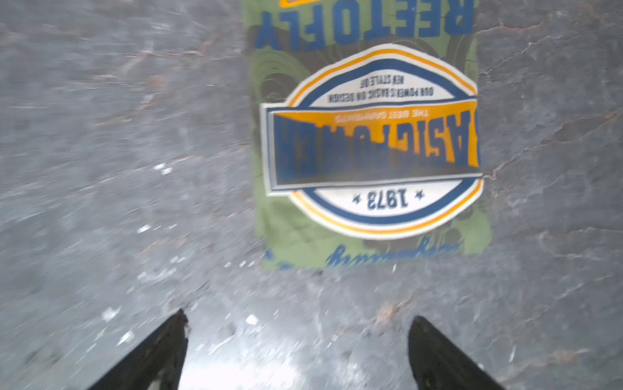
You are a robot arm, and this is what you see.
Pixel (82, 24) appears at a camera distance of 20.6 cm.
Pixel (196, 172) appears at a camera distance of 21.2 cm.
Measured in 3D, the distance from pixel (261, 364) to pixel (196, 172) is 16.7 cm.
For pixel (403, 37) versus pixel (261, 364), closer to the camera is pixel (403, 37).
